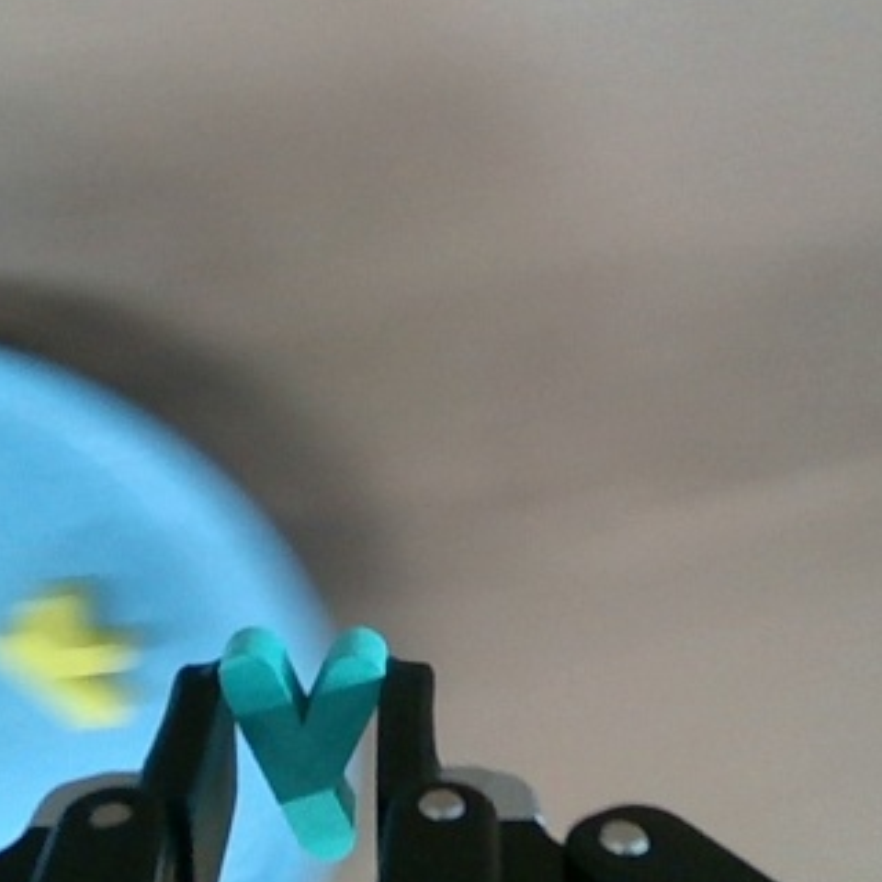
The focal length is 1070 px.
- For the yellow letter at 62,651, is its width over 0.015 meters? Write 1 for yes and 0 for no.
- 1
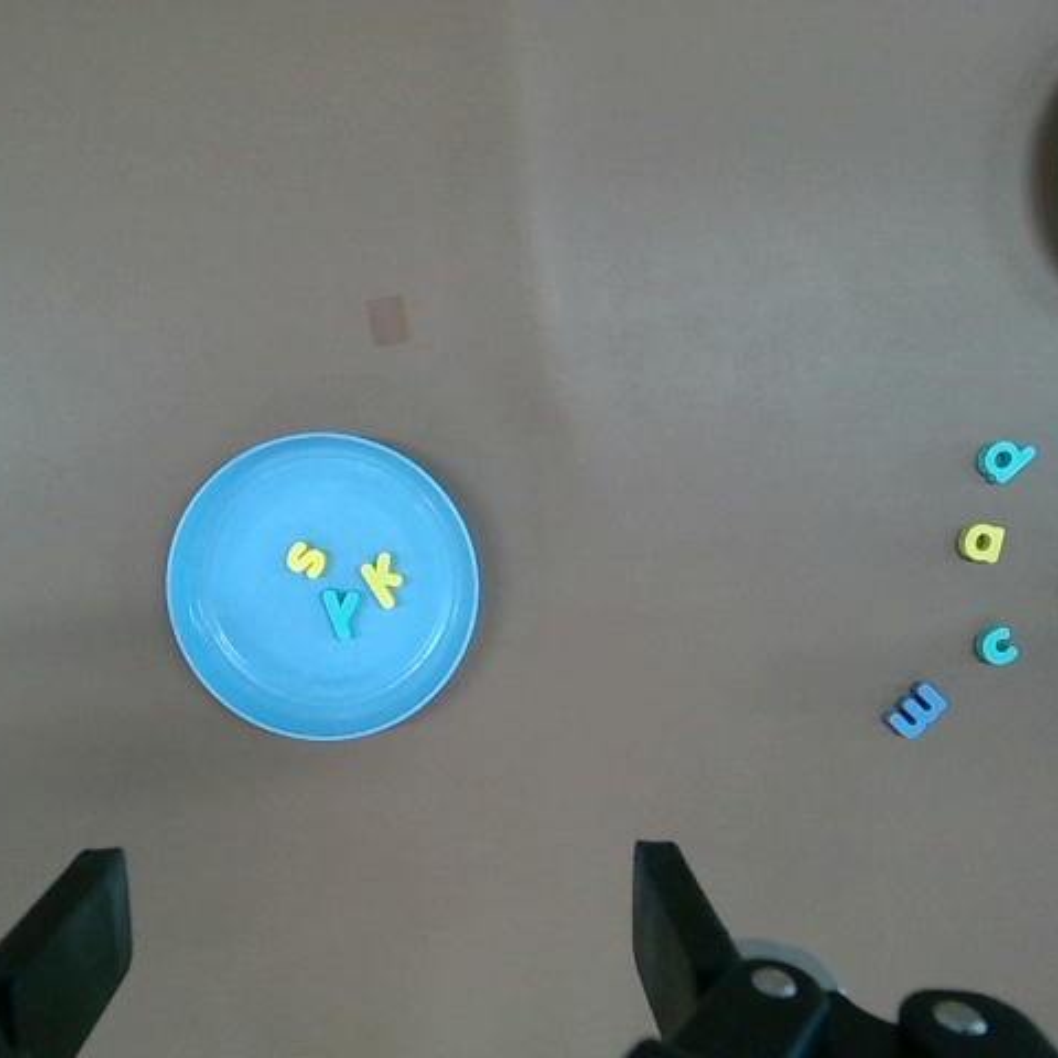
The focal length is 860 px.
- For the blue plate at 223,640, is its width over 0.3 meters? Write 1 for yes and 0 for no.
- 0
